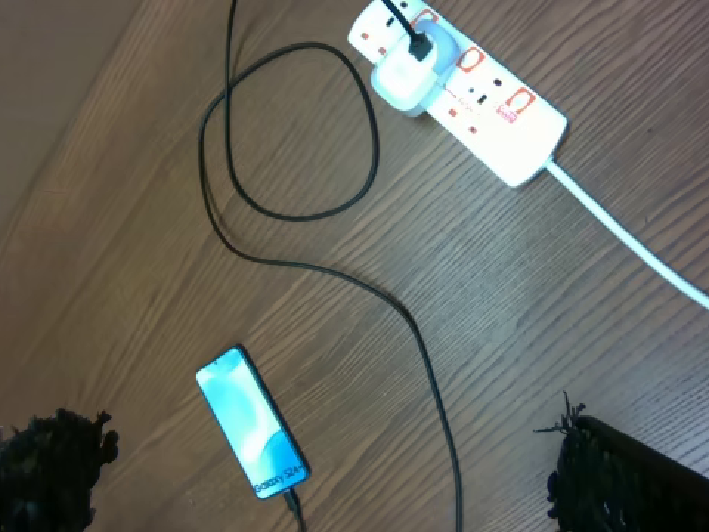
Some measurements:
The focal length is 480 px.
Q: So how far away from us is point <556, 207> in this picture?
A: 39.8 cm
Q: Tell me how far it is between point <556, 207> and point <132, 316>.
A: 49.0 cm
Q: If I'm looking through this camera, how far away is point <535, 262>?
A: 40.7 cm
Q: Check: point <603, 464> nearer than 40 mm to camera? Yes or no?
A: no
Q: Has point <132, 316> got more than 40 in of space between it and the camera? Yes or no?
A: no
